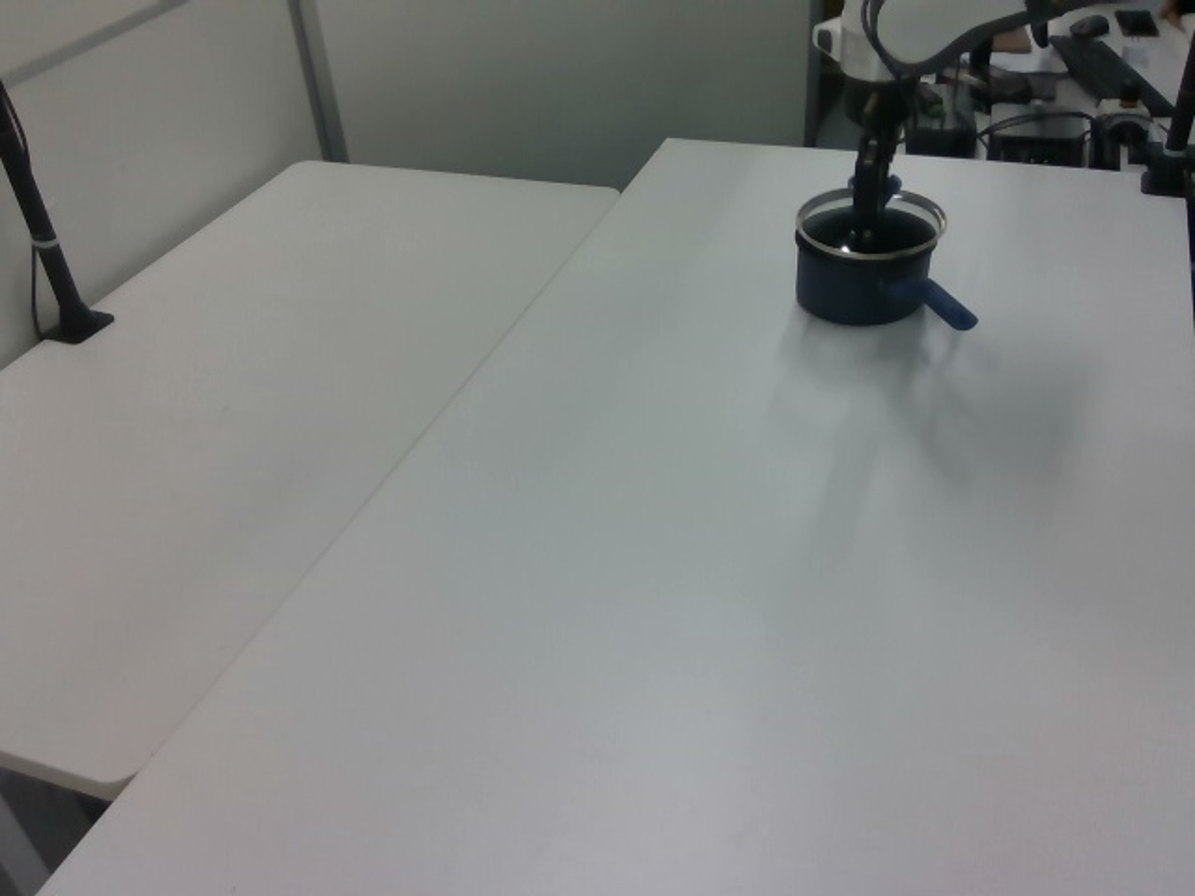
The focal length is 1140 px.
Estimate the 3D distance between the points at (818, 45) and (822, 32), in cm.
2.0
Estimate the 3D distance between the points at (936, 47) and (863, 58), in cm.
15.4
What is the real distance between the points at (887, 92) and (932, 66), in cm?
14.9
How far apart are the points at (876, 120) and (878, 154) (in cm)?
3.8
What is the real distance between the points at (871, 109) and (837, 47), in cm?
7.3
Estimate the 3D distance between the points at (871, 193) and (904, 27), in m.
0.26
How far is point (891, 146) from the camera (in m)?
1.25
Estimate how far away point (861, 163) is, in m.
1.22
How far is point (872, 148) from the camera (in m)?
1.23
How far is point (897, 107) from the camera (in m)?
1.21
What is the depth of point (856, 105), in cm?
121.6
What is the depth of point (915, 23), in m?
1.02
